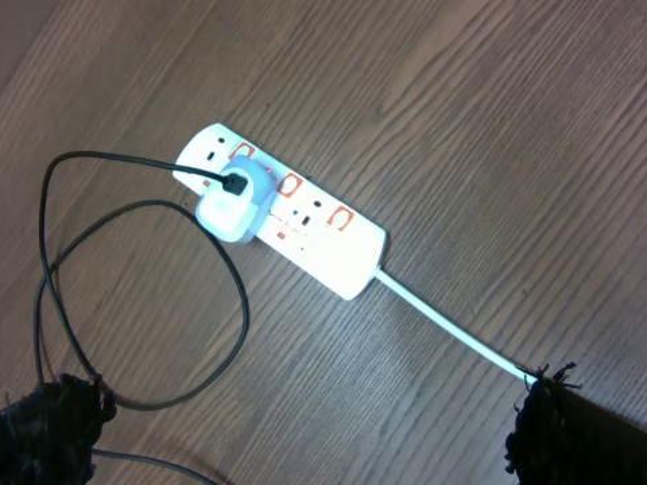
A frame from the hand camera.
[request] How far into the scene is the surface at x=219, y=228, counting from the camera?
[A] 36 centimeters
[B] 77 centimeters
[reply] [A] 36 centimeters
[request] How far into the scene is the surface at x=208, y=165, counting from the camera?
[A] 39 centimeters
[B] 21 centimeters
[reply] [A] 39 centimeters
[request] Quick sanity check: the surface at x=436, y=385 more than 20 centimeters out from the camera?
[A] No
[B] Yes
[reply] [B] Yes
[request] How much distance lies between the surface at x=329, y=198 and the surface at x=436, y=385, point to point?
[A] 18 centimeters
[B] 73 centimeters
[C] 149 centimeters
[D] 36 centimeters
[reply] [A] 18 centimeters
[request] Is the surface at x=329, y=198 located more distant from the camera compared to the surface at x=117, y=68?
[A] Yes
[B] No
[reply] [B] No
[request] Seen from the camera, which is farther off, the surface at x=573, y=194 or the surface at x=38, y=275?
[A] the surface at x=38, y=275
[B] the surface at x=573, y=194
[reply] [A] the surface at x=38, y=275
